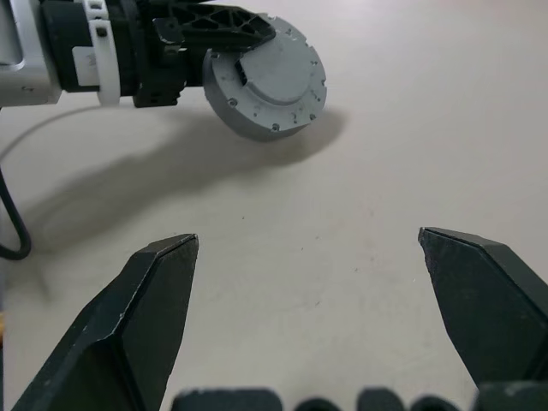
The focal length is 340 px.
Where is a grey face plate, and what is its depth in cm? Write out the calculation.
Position in the image: (267, 92)
Edge pixels: (246, 53), (298, 129)
Size in pixels = sqrt((298 - 246)^2 + (129 - 53)^2) = 92 px
Physical size: about 5.5 cm
Distance from the camera = focal length * physical size / size in pixels = 340 * 5.5 / 92 = 20.3 cm
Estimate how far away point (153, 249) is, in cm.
7.9
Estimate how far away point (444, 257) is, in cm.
8.9
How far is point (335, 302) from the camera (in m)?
0.181
